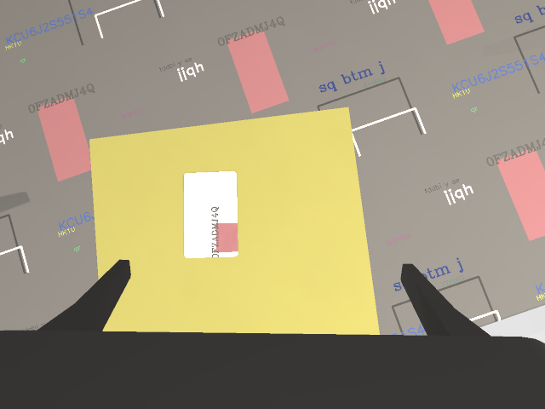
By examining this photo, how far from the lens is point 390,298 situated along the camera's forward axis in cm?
42.8

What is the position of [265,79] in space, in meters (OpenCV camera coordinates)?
(-0.008, -0.130, 0.459)

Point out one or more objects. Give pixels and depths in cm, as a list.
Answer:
- card [210,215]: 44.5 cm

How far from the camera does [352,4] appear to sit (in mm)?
464

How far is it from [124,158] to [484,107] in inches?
14.54

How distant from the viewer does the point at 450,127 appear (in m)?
0.44

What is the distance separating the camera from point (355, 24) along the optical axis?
18.15 inches

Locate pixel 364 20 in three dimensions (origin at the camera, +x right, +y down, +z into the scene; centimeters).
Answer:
(9.6, -19.2, 46.1)

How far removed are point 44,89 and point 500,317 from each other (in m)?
0.52

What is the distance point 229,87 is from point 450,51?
23.0 cm

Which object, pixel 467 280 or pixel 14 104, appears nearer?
pixel 467 280

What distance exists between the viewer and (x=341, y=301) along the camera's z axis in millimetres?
430

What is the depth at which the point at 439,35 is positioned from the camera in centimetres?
45.5

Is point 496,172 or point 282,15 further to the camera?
point 282,15

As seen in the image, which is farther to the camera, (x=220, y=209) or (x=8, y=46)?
(x=8, y=46)

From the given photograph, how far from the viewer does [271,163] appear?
448 mm

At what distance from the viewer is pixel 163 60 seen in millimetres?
467

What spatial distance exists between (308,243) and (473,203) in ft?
0.55
